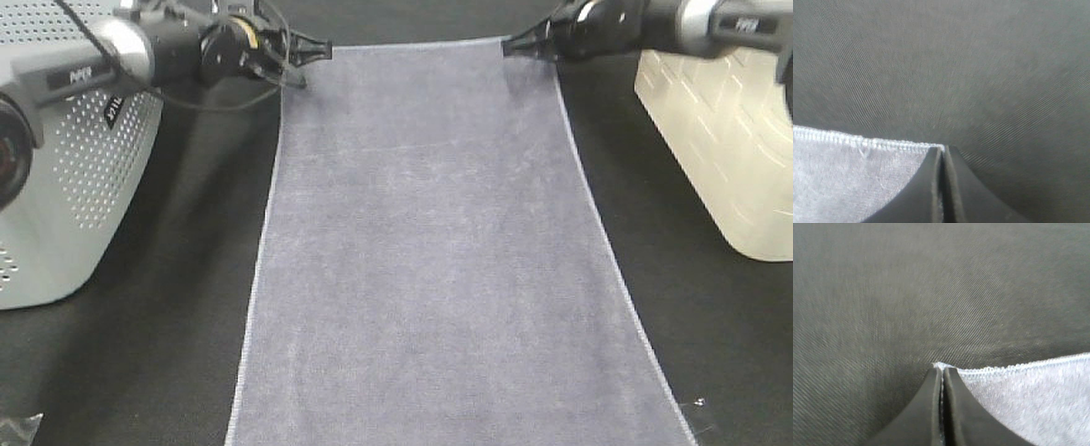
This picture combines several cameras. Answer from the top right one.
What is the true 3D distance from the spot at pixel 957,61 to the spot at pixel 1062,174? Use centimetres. Estimated: 9 centimetres.
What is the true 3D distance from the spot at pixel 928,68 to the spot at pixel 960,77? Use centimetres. Estimated: 2 centimetres.
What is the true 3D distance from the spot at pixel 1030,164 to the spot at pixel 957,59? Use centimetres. Estimated: 8 centimetres.
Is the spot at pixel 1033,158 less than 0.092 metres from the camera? No.
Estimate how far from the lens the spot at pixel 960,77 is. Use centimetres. Depth: 17 centimetres.
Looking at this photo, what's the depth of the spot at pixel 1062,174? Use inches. It's roughly 6 inches from the lens.
